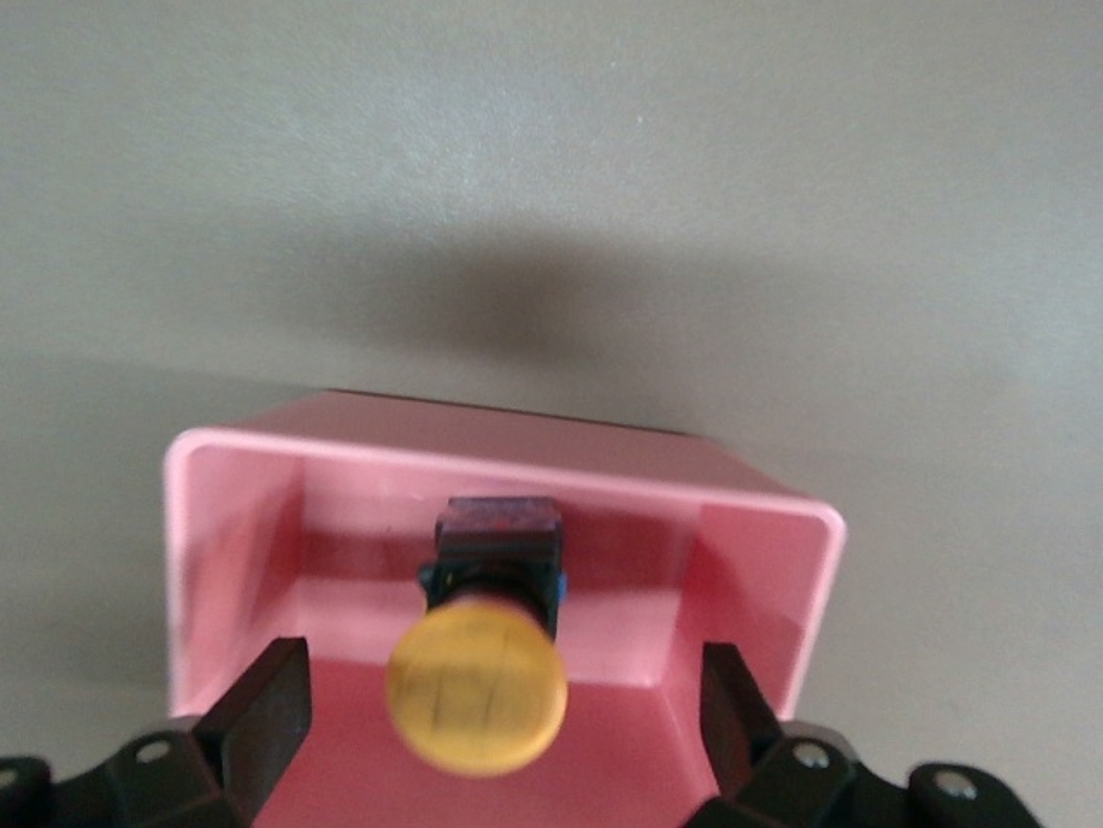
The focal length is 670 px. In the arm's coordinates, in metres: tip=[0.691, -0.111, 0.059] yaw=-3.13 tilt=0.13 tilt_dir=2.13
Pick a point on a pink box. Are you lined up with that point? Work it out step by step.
Pink box: pixel (304, 508)
Going straight down, the gripper lands at: (511, 659)
Gap right in the picture: about -0.065 m
Gap up in the picture: about 0.020 m
Picture right, in the arm's axes = (cos(yaw), sin(yaw)) = (cos(-3.13), sin(-3.13)) = (-1.000, -0.012)
Picture up, in the arm's axes = (-sin(yaw), cos(yaw)) = (0.012, -1.000)
Move = gap right * picture right + gap up * picture up = -0.065 * (-1.000, -0.012) + 0.020 * (0.012, -1.000) = (0.065, -0.019) m
New position = tip + move = (0.691, -0.111) + (0.065, -0.019) = (0.756, -0.130) m
Length of the move = sqrt(0.065^2 + (-0.019)^2) = 0.068 m
Lined up (within 0.02 m)? 0.068 >= 0.02, so no
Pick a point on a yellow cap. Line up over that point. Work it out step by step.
Yellow cap: pixel (476, 677)
Going straight down, the gripper lands at: (511, 659)
Gap right in the picture: about -0.008 m
Gap up in the picture: about 0.013 m (measured in the arm's xy plane; from this camera angle, the point appears below the landing spot)
Picture right, in the arm's axes = (cos(yaw), sin(yaw)) = (cos(-3.13), sin(-3.13)) = (-1.000, -0.012)
Picture up, in the arm's axes = (-sin(yaw), cos(yaw)) = (0.012, -1.000)
Move = gap right * picture right + gap up * picture up = -0.008 * (-1.000, -0.012) + 0.013 * (0.012, -1.000) = (0.008, -0.013) m
New position = tip + move = (0.691, -0.111) + (0.008, -0.013) = (0.699, -0.124) m
Length of the move = sqrt(0.008^2 + (-0.013)^2) = 0.015 m
Lined up already (within 0.02 m)? 0.015 < 0.02, so yes
